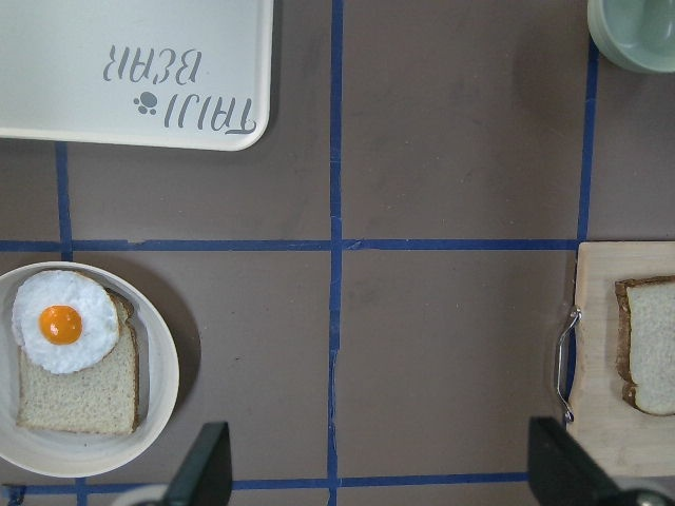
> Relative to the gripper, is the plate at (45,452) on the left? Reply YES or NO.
YES
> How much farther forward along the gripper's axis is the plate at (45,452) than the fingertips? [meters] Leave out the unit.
0.274
